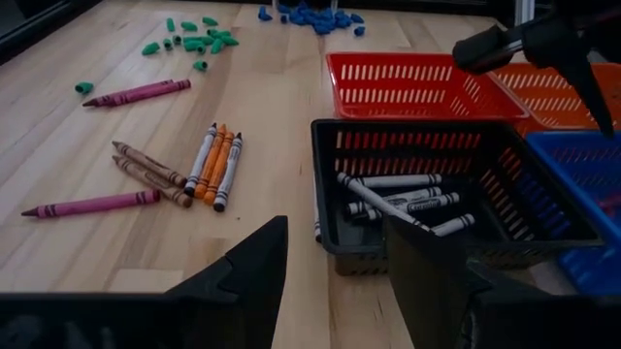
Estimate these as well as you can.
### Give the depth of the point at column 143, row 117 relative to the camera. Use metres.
0.317

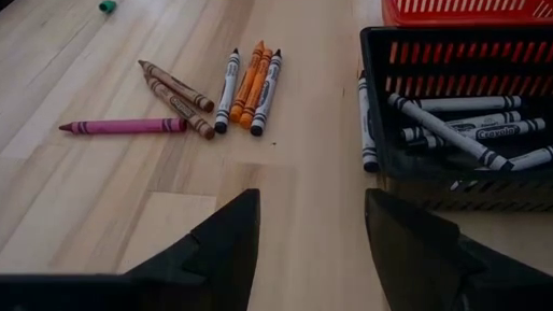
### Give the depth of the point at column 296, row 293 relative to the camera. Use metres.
0.171

